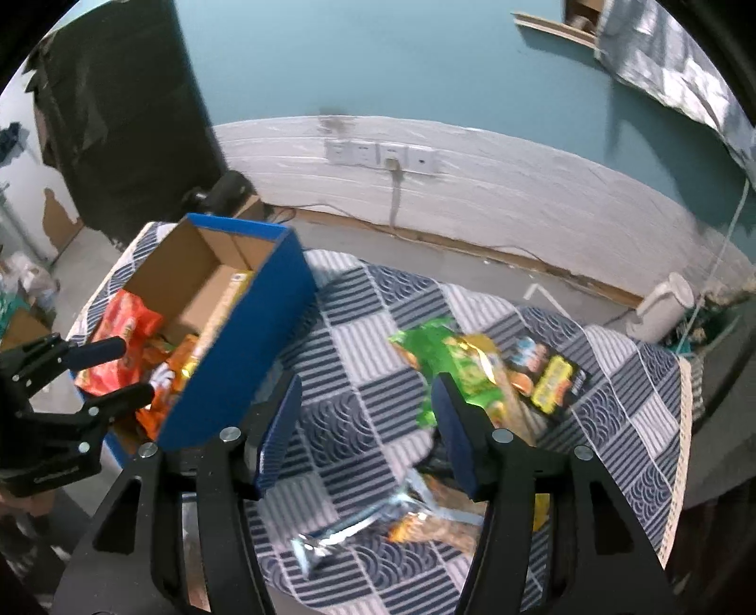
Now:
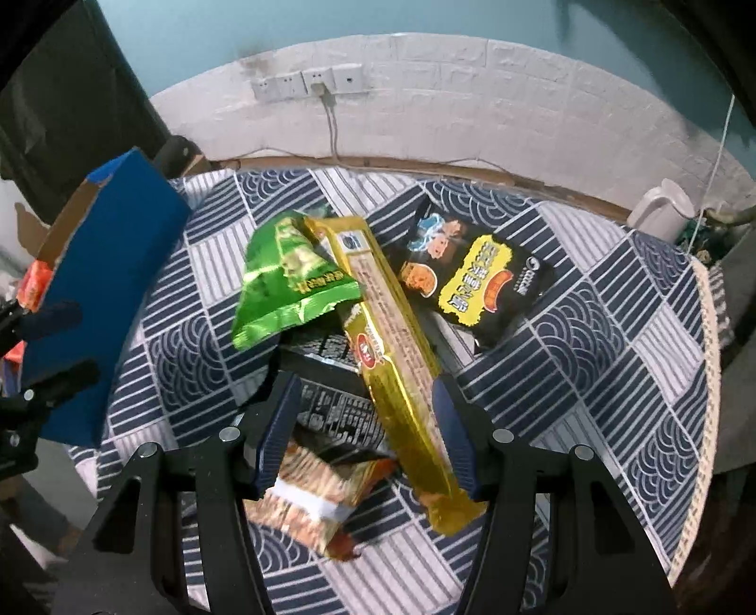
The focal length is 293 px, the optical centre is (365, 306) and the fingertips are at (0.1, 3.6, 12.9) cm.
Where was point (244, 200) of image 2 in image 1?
[379, 296]
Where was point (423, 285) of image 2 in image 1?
[524, 388]
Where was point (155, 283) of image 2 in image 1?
[293, 356]
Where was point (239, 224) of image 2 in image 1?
[377, 318]
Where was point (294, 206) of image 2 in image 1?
[427, 313]
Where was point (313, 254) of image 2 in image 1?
[478, 371]
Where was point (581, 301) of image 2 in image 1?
[603, 394]
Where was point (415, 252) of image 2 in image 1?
[518, 365]
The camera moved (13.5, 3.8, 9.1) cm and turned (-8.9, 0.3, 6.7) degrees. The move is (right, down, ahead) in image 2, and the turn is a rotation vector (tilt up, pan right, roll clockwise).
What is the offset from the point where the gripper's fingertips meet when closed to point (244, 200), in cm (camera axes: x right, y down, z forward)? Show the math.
Match in image 1: (379, 296)
Lens distortion: too large to triangulate
Depth by eye ≈ 26.9 cm
Right of the camera ≈ -12.5 cm
Down from the camera ≈ -10.9 cm
Offset = (right, down, depth) - fingertips = (-12.5, -10.9, 26.9) - (0.1, 3.6, 12.9) = (-12.6, -14.5, 14.0) cm
Would closing now pinch that exact spot? no
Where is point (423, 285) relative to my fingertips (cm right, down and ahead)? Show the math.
Match in image 1: (524, 388)
Lens distortion: too large to triangulate
Depth by eye ≈ 18.3 cm
Right of the camera = (x - centre x) · depth / focal length = (423 - 365) · 18.3 / 293 = 3.6 cm
Down from the camera = (y - centre y) · depth / focal length = (285 - 306) · 18.3 / 293 = -1.3 cm
Offset = (right, down, depth) - fingertips = (3.6, -1.3, 18.3) - (0.1, 3.6, 12.9) = (3.5, -4.9, 5.4) cm
Would closing now pinch that exact spot? no
